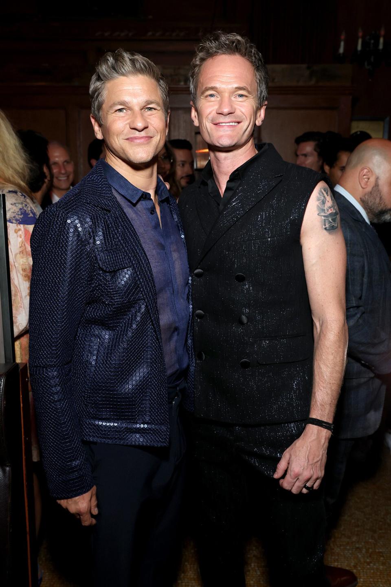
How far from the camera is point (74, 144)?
246 inches

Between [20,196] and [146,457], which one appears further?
[20,196]

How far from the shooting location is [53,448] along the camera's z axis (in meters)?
1.38

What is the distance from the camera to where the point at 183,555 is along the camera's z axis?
93.9 inches

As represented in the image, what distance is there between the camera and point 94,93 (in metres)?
1.54

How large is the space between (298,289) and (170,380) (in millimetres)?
483

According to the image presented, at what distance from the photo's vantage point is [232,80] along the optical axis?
1586 millimetres

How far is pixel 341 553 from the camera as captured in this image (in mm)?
2391

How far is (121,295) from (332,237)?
2.05 ft

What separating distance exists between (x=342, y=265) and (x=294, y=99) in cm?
506

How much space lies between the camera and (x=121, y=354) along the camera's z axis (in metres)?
1.41

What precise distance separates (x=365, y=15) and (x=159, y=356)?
761 centimetres

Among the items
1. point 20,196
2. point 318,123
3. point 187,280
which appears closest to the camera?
point 187,280

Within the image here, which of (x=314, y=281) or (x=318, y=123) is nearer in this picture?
(x=314, y=281)

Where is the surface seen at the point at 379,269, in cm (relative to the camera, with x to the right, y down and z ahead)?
(78, -10, 219)

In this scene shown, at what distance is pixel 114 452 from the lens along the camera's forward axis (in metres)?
1.46

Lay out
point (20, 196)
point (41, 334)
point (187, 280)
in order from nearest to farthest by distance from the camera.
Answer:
point (41, 334), point (187, 280), point (20, 196)

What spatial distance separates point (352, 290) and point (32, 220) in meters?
1.31

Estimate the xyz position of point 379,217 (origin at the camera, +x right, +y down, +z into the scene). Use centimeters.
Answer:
(89, -36, 247)

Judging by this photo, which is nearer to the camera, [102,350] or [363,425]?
[102,350]

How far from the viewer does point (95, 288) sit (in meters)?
1.41

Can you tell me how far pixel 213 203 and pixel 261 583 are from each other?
162cm

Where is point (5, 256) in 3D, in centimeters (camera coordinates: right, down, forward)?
(-54, -11, 147)
